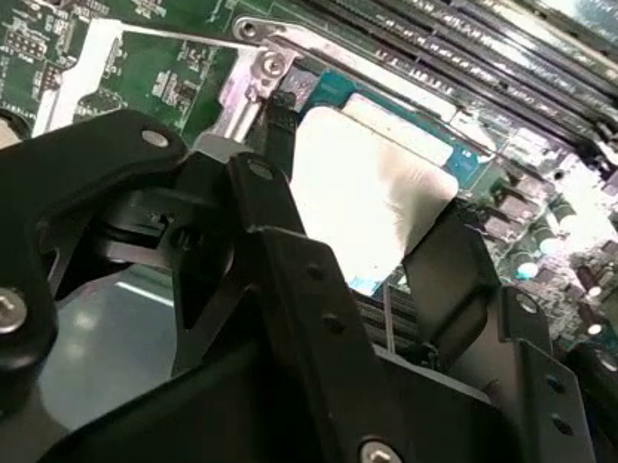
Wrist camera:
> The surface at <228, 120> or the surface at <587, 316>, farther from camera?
The surface at <587, 316>.
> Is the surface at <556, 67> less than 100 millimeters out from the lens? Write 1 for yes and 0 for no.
0
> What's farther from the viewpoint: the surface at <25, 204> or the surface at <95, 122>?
The surface at <95, 122>.
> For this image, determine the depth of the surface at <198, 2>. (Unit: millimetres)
190 millimeters.
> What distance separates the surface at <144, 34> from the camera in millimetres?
197 millimeters.
